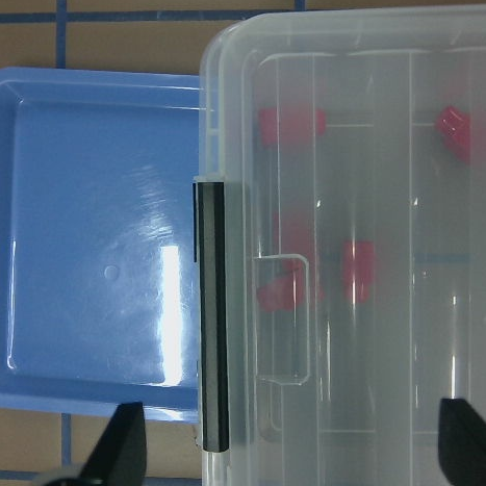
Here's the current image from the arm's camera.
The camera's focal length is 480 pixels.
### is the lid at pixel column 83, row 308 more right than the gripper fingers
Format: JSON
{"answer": false}

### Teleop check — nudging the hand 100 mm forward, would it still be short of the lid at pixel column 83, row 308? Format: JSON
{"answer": true}

